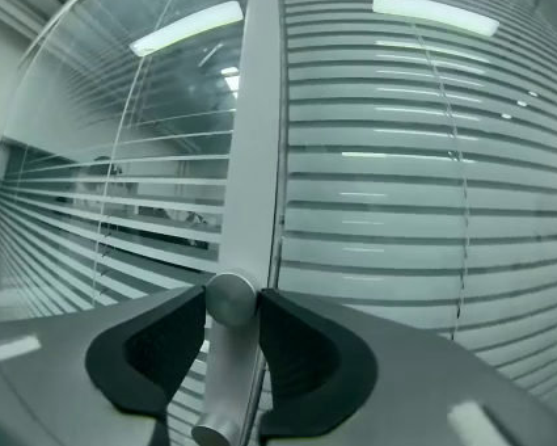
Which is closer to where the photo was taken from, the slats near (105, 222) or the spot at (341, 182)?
The spot at (341, 182).
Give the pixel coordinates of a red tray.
No red tray in view.
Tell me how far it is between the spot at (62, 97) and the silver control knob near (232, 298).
Approximately 0.525 meters.
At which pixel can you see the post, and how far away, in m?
(252, 104), 0.120 meters
